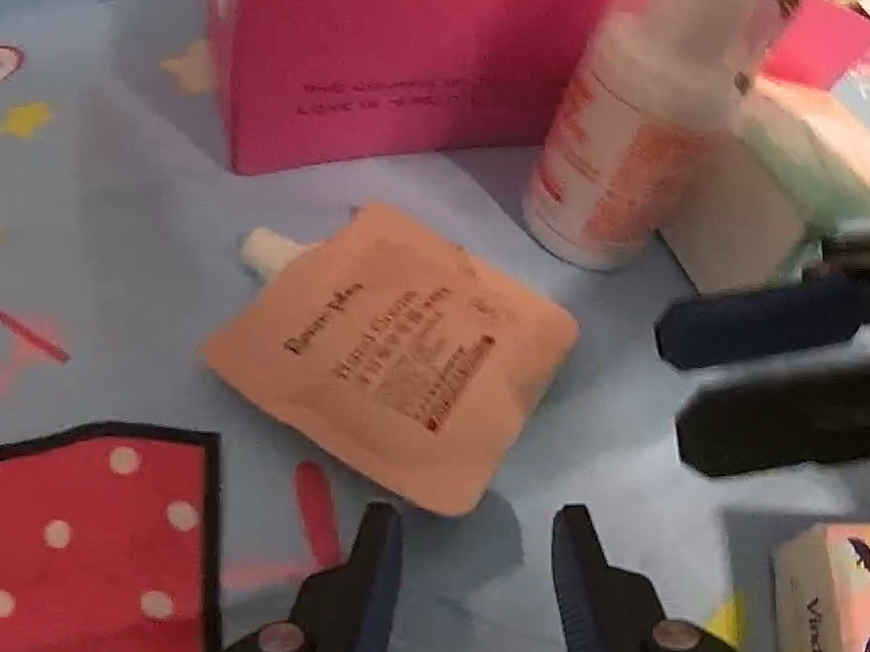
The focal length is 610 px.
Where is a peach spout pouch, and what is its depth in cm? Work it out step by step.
Location: (391, 365)
Edge pixels: (269, 274), (522, 429)
Size in pixels = sqrt((522 - 269)^2 + (429 - 274)^2) = 297 px
Physical size ≈ 7.3 cm
Distance = focal length * physical size / size in pixels = 610 * 7.3 / 297 = 15.0 cm
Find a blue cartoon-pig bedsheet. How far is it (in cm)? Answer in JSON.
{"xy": [6, 169], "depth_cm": 14.3}
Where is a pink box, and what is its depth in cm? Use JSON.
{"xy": [420, 41], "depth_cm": 14.9}
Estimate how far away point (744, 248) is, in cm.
17.2
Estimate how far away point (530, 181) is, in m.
0.19
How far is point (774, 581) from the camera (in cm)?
14.7
